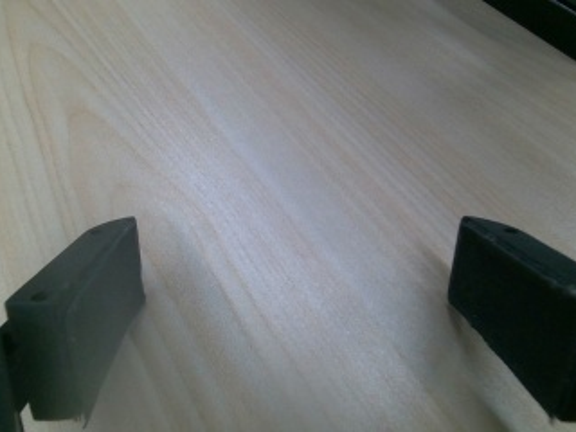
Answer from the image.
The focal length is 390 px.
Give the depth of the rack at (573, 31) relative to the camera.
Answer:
5.7 inches.
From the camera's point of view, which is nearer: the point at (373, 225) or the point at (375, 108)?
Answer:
The point at (373, 225).
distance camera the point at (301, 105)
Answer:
5.3 inches.
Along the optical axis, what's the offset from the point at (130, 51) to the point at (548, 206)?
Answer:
-1.0 inches.
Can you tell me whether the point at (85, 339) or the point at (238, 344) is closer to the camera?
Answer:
The point at (85, 339).
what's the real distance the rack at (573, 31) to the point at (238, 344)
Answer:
6.2 inches.
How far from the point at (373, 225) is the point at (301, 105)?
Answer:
2.0 inches.
